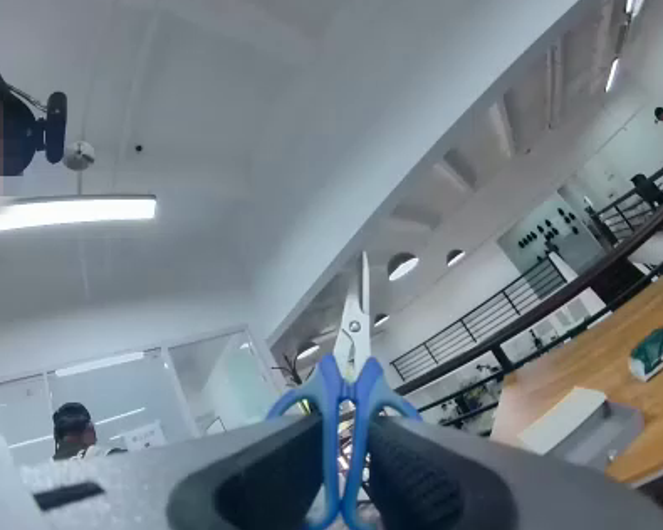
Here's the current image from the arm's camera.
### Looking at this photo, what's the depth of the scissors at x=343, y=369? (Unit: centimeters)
11.2cm.

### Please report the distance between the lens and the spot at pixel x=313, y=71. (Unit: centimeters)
227.0cm.

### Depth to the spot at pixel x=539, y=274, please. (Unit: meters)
5.419m.

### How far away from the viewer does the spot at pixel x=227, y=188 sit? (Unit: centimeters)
282.5cm.

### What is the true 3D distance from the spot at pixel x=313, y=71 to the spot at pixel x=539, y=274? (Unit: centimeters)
679.6cm.

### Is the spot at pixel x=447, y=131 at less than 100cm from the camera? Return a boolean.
False

